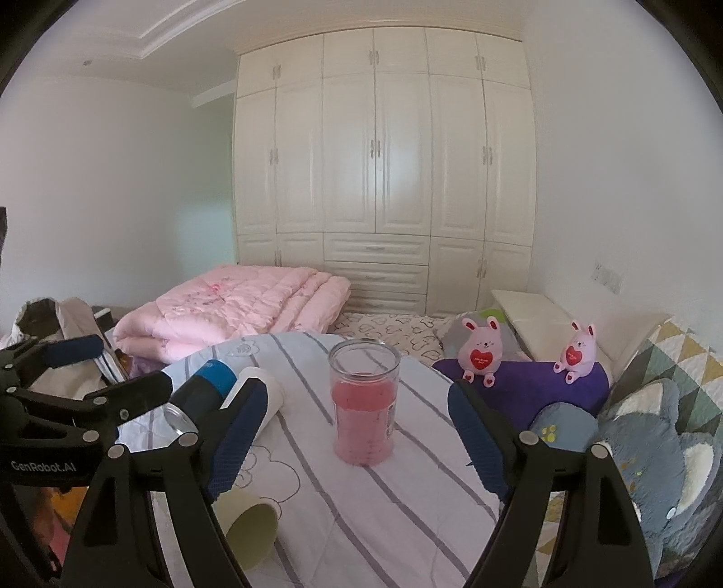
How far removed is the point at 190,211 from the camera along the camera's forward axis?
2450 millimetres

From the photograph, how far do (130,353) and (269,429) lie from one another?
1198 mm

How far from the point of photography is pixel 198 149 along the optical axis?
7.604 ft

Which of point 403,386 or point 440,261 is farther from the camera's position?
point 440,261

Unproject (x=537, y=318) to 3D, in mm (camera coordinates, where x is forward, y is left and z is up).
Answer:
(1209, -927, -40)

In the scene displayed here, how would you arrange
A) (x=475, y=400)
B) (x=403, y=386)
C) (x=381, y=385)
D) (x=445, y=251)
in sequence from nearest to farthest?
(x=475, y=400)
(x=381, y=385)
(x=403, y=386)
(x=445, y=251)

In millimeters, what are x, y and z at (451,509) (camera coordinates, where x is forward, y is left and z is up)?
(213, -94, -198)

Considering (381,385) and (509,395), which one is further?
(509,395)

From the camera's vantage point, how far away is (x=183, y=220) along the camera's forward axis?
2.387m

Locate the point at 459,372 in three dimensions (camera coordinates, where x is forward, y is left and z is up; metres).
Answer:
(0.665, -0.263, -0.158)

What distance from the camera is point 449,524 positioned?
196mm

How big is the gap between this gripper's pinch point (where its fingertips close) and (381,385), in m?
0.115

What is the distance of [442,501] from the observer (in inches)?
8.83

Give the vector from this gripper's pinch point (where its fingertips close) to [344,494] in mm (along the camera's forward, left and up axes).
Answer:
(111, 14, -151)

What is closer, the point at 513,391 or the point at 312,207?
the point at 513,391

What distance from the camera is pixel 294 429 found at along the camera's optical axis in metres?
0.329

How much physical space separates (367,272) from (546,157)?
1580mm

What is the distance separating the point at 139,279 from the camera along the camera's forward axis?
198.8cm

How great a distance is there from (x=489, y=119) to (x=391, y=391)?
2.074m

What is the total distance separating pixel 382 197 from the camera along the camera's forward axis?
6.102 feet

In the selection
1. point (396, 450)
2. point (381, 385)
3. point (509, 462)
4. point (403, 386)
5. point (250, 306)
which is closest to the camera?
point (509, 462)

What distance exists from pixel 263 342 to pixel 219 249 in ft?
9.268

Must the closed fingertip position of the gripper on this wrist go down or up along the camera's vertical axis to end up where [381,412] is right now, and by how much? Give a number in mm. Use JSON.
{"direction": "down", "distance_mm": 60}

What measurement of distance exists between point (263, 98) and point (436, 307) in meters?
2.199

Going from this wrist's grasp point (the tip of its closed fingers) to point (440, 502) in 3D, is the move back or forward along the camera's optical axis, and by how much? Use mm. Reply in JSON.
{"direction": "forward", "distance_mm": 93}

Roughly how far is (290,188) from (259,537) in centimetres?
215.0

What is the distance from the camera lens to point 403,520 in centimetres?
20.8
